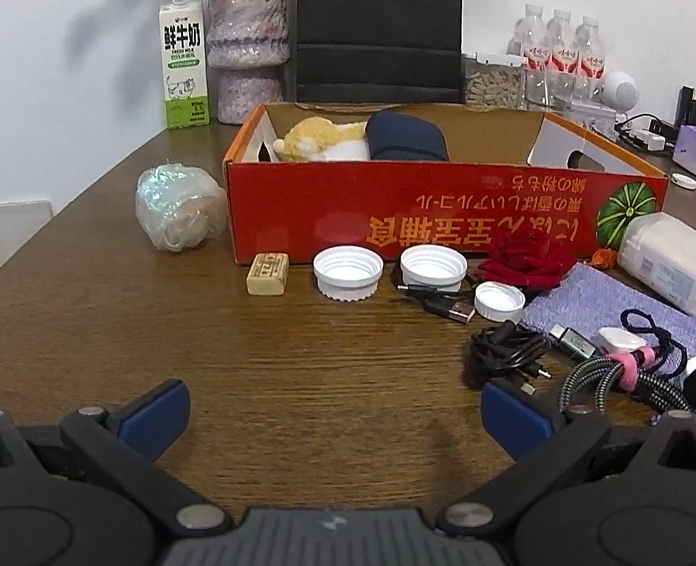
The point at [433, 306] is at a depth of 261 millimetres.
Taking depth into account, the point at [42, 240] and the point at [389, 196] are 306 millimetres apart.
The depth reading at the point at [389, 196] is 281 millimetres.
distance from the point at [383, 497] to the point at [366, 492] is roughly 7 millimetres
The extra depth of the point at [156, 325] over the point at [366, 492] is 85 millimetres.
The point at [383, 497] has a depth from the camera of 161 millimetres.
